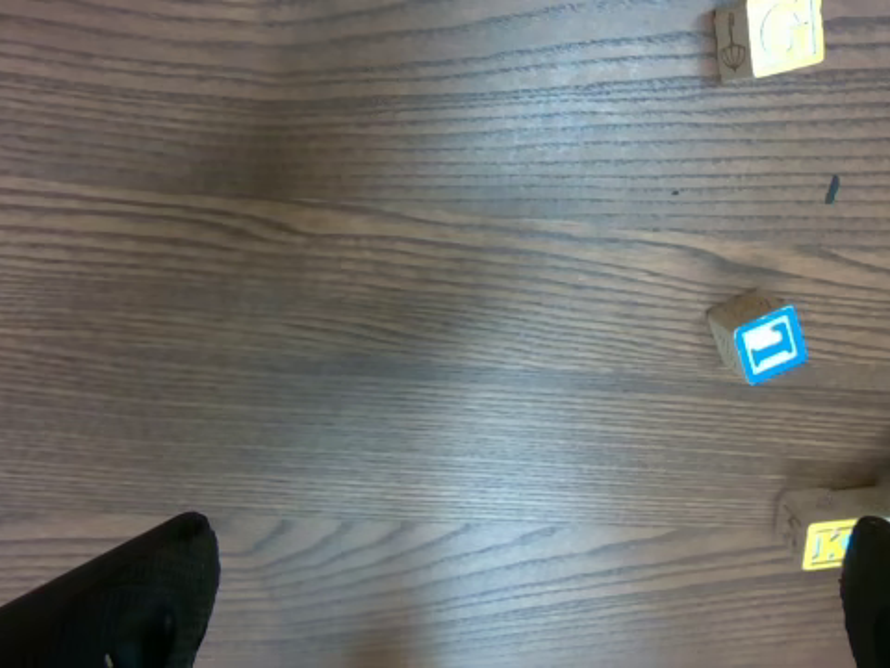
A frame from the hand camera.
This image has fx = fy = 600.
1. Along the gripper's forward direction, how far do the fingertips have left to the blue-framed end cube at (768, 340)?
17.5 cm ahead.
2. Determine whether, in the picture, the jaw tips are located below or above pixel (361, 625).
The jaw tips appear above pixel (361, 625) in the picture.
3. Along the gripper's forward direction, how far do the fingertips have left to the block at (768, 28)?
19.1 cm ahead.
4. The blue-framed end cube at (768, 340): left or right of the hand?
Right, I think.
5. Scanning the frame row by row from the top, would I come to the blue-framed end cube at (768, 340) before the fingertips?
Yes.
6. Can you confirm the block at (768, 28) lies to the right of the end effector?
Yes
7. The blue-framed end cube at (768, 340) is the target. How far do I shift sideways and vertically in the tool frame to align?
The gripper should go 11.3 cm right and 5.1 cm down.
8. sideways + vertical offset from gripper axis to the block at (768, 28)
In the end effector's frame, pointing the fingers straight at the block at (768, 28) calls for a shift of 9.6 cm right and 7.7 cm up.
